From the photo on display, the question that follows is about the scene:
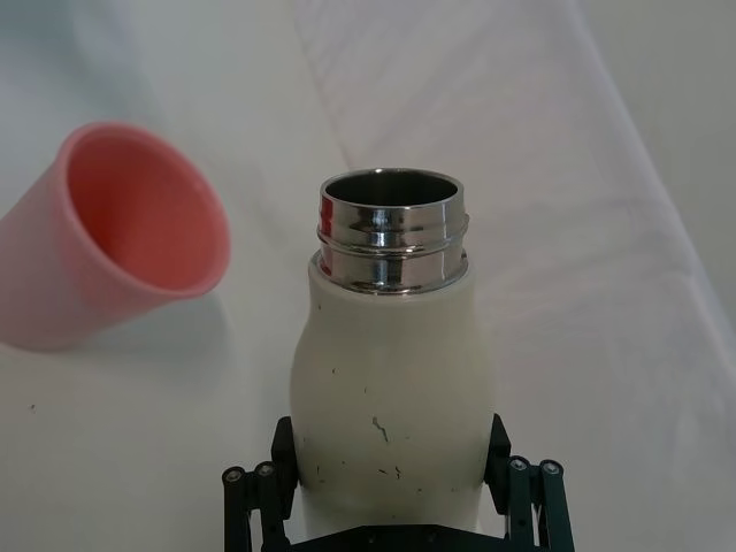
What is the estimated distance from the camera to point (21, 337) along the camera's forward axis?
170mm

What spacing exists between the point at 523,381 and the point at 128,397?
392 mm

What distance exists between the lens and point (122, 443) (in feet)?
0.644

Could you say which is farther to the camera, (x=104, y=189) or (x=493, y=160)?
(x=493, y=160)

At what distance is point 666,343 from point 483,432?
36.5 cm

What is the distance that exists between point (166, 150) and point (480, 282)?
381mm

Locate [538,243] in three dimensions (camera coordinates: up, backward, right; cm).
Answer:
(4.2, -46.9, 17.4)

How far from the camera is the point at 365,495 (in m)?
0.138

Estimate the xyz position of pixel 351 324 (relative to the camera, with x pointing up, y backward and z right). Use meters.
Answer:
(-0.011, -0.121, -0.005)

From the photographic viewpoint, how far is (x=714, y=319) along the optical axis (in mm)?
402

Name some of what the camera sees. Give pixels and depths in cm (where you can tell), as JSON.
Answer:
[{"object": "thermos", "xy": [391, 381], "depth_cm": 12.3}, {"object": "cup lid", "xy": [109, 254]}]

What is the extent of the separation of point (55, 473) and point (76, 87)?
209 mm

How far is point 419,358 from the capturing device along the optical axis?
12.2 centimetres

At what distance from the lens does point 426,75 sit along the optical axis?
52.6 centimetres

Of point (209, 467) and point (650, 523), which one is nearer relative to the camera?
point (209, 467)

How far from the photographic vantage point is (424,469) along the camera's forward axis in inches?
5.28

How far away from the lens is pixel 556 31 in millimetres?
457

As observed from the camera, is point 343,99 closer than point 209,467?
No
